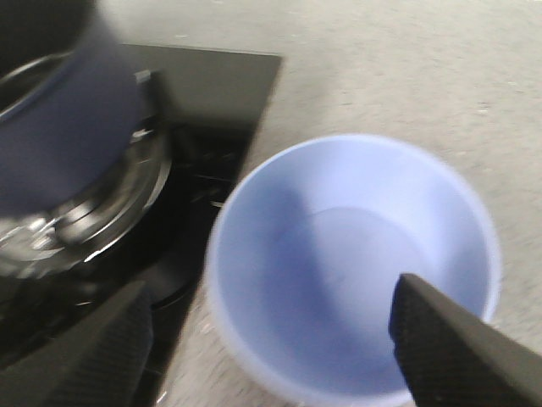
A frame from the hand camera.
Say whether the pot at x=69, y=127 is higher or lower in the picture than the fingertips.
Higher.
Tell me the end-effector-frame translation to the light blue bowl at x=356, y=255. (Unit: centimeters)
5.7 cm to the right, 6.8 cm down, 15.1 cm forward.
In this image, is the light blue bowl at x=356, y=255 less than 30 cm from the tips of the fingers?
Yes.
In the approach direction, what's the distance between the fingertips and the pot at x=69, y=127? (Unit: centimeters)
13.9 cm.
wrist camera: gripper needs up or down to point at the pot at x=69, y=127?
Up.
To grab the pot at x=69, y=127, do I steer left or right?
Left.
